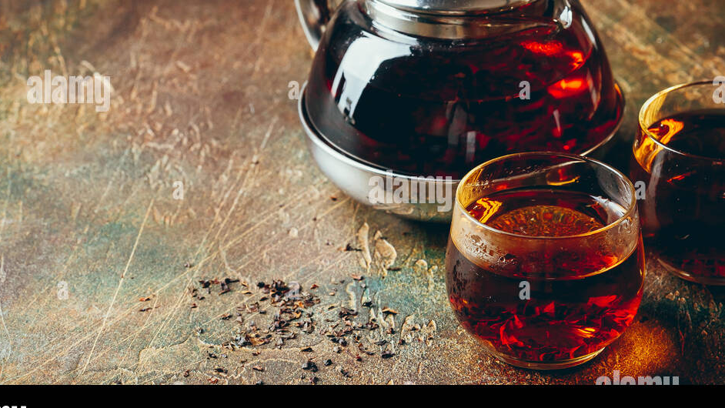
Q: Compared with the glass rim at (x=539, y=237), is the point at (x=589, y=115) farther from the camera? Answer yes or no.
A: yes
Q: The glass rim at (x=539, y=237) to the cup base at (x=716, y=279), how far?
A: approx. 0.115m
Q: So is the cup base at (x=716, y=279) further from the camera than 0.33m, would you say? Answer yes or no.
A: yes
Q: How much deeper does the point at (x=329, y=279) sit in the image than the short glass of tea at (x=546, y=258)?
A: approx. 0.098m
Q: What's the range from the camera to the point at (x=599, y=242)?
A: approx. 0.517m
